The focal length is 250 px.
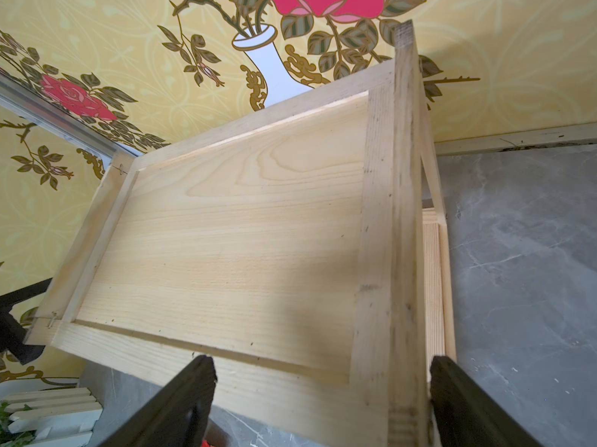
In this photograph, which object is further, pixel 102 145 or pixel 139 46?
pixel 102 145

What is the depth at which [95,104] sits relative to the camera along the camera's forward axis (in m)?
0.534

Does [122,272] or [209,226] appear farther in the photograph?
[122,272]

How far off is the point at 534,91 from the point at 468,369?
286mm

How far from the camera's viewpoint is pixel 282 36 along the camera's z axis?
0.967ft

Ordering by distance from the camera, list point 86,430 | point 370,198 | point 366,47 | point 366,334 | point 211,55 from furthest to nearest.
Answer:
point 86,430 > point 211,55 > point 366,47 > point 370,198 > point 366,334

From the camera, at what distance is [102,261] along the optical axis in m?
0.255

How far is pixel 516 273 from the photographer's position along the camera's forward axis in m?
0.250

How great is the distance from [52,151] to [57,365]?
0.439 meters

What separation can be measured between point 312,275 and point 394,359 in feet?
0.179

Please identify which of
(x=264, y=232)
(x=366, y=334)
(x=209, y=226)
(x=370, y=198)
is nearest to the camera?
(x=366, y=334)

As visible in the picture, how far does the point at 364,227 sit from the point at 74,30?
0.499m

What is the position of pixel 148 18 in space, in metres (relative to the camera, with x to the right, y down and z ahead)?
(-0.183, -0.234, 0.328)

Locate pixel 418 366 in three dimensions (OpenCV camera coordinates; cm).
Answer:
(3.8, 4.2, 7.7)

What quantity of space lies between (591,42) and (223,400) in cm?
38.7

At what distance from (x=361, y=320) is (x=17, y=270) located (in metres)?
0.754

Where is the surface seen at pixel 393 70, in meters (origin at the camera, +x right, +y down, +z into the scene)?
(0.054, -0.080, 0.139)

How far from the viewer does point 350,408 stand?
89 millimetres

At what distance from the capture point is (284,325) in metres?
0.124

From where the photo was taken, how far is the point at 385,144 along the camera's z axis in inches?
4.87

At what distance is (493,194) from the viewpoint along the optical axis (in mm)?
292

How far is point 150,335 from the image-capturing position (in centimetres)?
17.1

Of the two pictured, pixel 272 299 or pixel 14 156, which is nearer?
pixel 272 299
